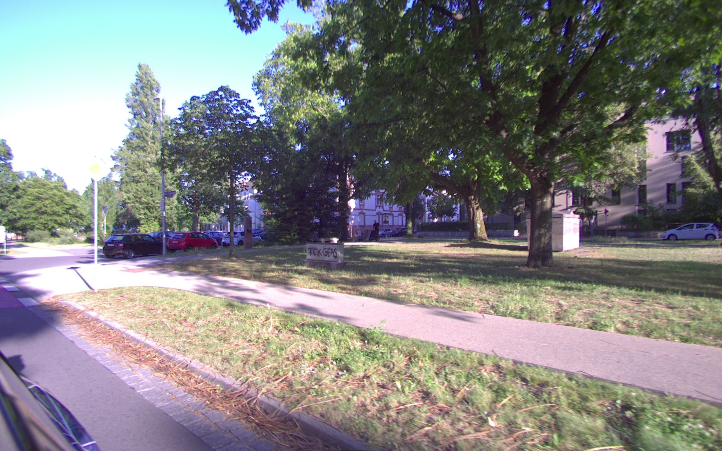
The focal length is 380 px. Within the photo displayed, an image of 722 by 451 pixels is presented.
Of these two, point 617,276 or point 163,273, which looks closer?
point 617,276

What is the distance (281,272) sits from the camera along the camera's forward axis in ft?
33.5

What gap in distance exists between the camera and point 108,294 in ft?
27.5

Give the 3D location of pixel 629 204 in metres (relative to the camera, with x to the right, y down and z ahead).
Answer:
(30.91, -2.18, 42.25)

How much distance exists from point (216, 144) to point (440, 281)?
10450 millimetres

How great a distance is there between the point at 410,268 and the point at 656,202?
47.1 m

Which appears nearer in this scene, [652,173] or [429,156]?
[429,156]

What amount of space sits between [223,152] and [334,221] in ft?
52.1

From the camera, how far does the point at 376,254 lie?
15.6 metres

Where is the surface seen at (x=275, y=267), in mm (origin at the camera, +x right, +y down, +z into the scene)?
(-2468, 1289, 11573)

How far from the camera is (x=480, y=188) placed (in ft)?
72.0

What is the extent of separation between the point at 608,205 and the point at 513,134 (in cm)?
4432

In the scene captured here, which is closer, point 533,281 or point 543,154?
point 533,281

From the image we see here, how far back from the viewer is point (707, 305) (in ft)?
17.3

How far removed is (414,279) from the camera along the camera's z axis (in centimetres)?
863

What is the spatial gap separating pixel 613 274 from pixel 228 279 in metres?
9.25

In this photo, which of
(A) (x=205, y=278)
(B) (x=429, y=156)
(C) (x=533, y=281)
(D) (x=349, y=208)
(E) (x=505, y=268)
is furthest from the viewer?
(D) (x=349, y=208)

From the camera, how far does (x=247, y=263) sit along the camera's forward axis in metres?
13.0

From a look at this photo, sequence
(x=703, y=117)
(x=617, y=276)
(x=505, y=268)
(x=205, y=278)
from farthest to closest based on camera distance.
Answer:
(x=703, y=117) → (x=205, y=278) → (x=505, y=268) → (x=617, y=276)

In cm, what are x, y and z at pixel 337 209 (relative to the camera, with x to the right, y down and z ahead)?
(-137, -113, 2848)

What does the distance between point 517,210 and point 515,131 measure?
41314mm

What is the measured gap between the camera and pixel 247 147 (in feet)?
46.1

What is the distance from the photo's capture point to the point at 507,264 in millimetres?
10401
